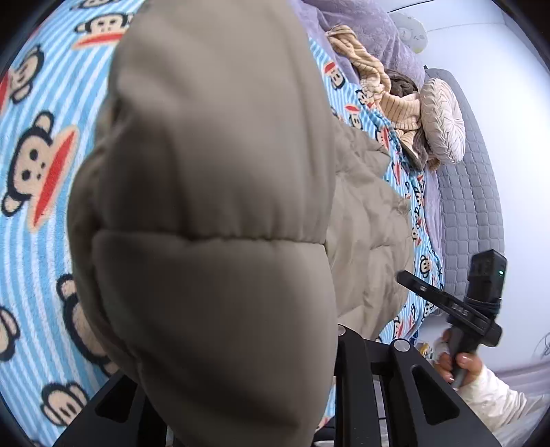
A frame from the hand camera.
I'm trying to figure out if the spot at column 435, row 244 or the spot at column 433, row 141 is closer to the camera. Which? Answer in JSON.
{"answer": "spot at column 433, row 141"}

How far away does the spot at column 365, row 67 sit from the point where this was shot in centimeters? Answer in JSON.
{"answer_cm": 47}

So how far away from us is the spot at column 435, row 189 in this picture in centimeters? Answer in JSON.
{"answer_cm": 79}

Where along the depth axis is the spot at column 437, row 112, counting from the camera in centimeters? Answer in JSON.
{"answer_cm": 50}

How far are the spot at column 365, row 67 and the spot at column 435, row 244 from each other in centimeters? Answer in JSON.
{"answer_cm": 71}

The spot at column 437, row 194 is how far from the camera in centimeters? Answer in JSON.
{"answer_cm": 83}

